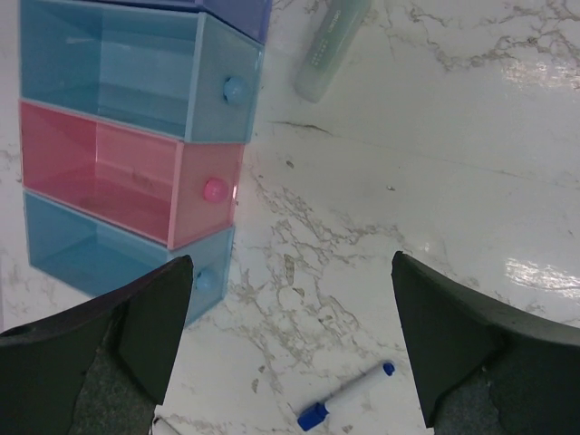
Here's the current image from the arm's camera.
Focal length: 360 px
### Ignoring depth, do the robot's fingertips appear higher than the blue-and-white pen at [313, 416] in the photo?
yes

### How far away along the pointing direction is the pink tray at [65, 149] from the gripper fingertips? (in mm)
roughly 174 mm

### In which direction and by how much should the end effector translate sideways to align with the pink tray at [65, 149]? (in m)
left by 0.209 m

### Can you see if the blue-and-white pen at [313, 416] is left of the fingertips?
no

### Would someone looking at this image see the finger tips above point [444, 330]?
yes

